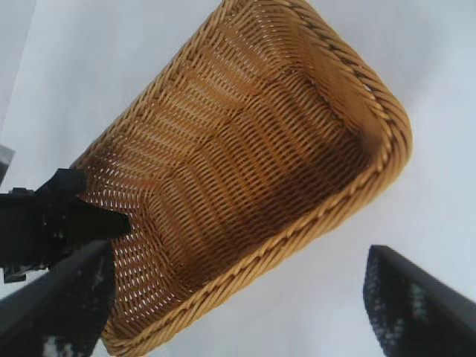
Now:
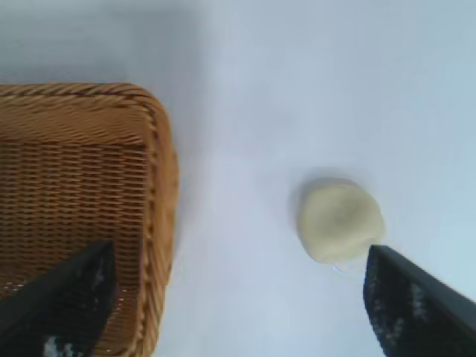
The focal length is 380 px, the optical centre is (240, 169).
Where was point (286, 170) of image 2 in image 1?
out of view
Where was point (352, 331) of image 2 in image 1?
out of view
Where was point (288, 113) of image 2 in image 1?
out of view
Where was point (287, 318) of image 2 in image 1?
out of view
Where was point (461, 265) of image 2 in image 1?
out of view
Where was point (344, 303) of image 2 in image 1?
out of view
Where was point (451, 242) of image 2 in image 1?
out of view
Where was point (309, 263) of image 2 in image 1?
out of view
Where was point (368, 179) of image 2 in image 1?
out of view
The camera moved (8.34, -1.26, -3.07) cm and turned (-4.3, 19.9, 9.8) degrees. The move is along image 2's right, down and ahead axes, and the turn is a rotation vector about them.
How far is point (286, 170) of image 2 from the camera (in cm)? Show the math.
Same point in image 1: out of view, so can't triangulate
Depth ≈ 30.5 cm
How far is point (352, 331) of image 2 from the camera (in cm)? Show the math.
Same point in image 1: out of view, so can't triangulate
Depth ≈ 28.5 cm
